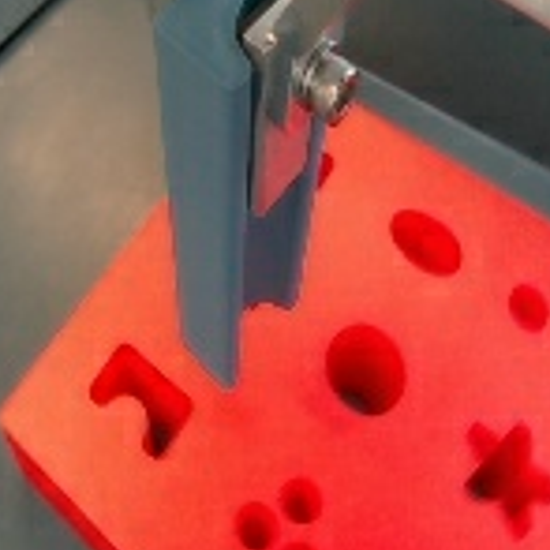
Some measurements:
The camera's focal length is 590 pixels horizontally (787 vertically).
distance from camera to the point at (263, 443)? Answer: 251 millimetres
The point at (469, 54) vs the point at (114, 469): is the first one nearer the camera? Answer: No
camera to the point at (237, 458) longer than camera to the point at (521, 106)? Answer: No
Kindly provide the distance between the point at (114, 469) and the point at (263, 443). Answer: 64 millimetres
